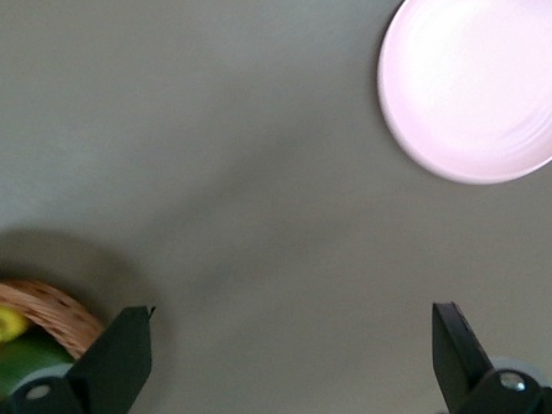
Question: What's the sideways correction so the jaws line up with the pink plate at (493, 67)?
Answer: 16.6 centimeters right to line up with the pink plate at (493, 67).

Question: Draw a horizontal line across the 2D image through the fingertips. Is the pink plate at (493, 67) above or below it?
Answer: In the 2D image, the pink plate at (493, 67) is above the fingertips.

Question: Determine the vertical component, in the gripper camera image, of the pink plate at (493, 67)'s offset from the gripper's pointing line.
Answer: Go 9.1 centimeters up.

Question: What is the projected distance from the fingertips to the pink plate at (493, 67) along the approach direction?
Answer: Approximately 27.8 centimeters.

